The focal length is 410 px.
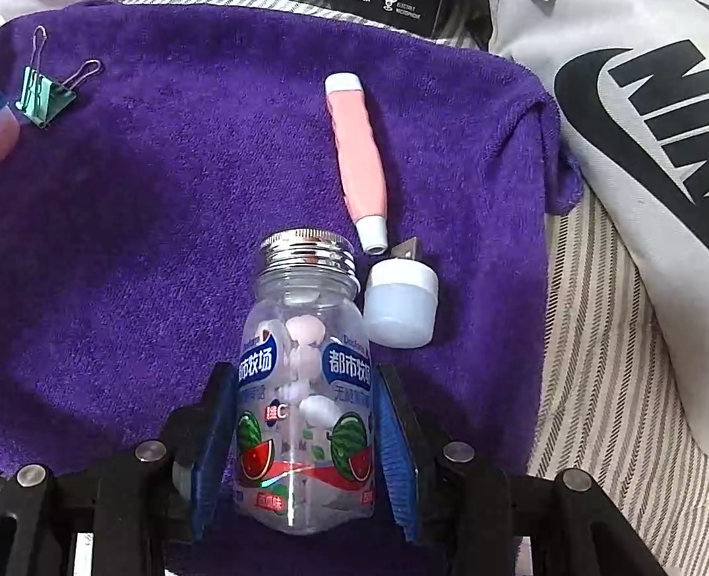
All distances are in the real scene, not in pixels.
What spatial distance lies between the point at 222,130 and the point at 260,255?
8.2 cm

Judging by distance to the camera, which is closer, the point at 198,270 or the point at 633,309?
the point at 198,270

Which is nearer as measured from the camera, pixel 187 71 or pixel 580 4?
pixel 580 4

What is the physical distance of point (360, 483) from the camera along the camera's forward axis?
93mm

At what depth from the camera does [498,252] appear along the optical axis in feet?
0.435

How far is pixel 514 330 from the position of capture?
11.4 centimetres

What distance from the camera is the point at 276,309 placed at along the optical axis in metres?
0.106

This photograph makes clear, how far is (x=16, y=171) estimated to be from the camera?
14.6 centimetres

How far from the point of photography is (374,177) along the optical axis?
14.7 cm

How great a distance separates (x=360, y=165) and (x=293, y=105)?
0.054m

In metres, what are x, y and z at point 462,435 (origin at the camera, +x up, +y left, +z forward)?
(-0.045, -0.034, 0.115)

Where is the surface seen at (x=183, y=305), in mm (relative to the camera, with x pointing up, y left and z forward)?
(-6, 59, 132)

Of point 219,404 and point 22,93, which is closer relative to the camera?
point 219,404

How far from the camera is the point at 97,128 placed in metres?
0.160

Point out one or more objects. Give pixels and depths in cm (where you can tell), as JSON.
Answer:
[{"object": "clear candy bottle", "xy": [304, 384]}, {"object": "pale blue cap", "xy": [400, 303], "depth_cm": 11.9}]

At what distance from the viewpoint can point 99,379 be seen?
0.387 feet

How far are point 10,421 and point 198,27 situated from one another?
0.200 m
